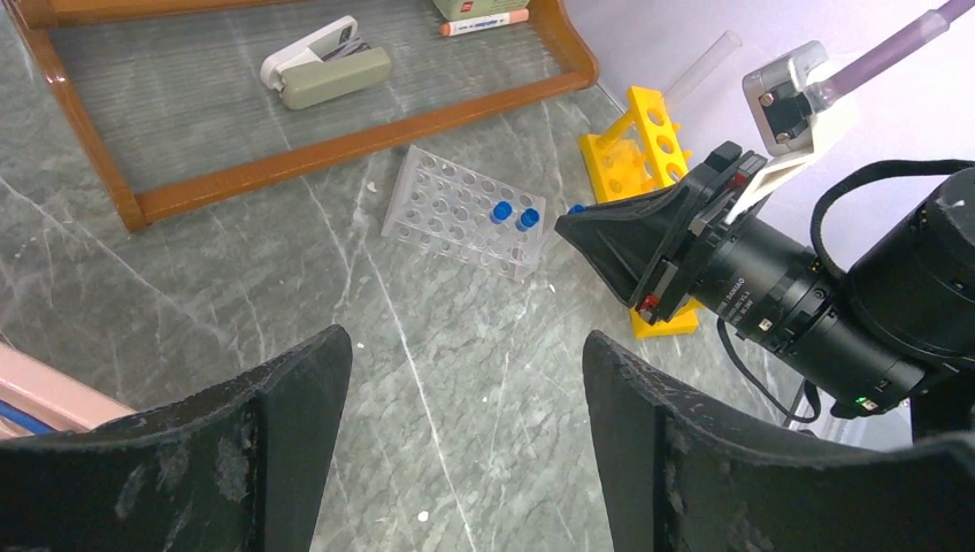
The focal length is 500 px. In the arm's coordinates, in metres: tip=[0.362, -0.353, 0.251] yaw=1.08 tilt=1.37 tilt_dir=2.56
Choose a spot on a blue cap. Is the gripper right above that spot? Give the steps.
Blue cap: at (529, 217)
Where the gripper would land: (341, 442)
Gap right in the picture ~ 0.104 m
Gap up in the picture ~ 0.160 m
Picture right, in the arm's axes = (cos(yaw), sin(yaw)) = (cos(1.08), sin(1.08)) = (0.471, 0.882)
Picture up, in the arm's axes = (-sin(yaw), cos(yaw)) = (-0.882, 0.471)
Move = gap right * picture right + gap up * picture up = 0.104 * (0.471, 0.882) + 0.160 * (-0.882, 0.471) = (-0.092, 0.167) m
New position = tip + move = (0.362, -0.353) + (-0.092, 0.167) = (0.270, -0.186) m
Length of the move = sqrt((-0.092)**2 + 0.167**2) = 0.191 m
Lined up (within 0.02 m)? 0.191 >= 0.02, so no
